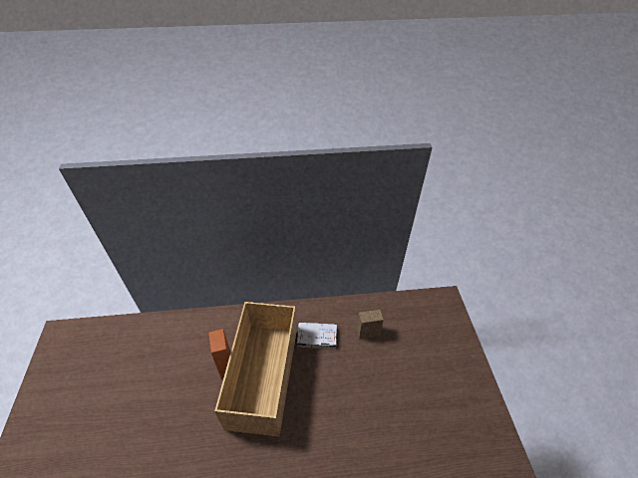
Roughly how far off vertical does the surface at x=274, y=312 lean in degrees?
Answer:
0 degrees.
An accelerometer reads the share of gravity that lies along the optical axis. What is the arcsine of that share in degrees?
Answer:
47 degrees.
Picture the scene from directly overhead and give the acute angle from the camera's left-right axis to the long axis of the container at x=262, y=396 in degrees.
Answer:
84 degrees.
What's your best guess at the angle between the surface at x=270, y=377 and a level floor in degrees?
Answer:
0 degrees.
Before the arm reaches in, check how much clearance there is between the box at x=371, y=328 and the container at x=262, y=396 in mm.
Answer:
127 mm.
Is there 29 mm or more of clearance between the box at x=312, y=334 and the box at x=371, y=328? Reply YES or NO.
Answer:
YES.
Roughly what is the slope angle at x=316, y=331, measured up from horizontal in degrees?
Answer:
0 degrees.
